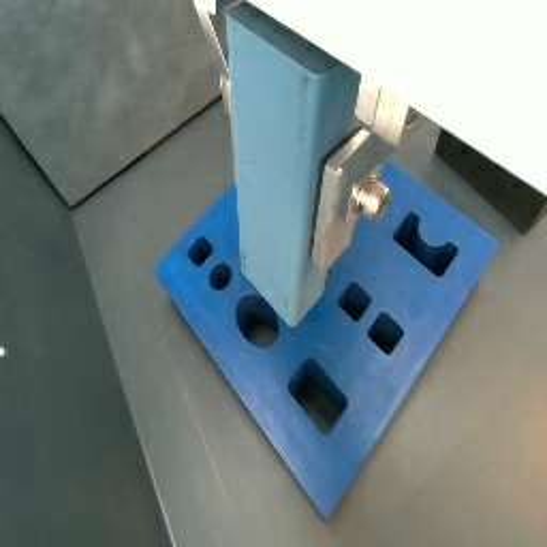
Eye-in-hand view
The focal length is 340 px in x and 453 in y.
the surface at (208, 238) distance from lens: 34 cm.
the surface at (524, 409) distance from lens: 28 cm.
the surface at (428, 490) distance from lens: 27 cm.
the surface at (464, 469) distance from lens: 27 cm.
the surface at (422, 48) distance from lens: 7 cm.
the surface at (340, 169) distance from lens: 11 cm.
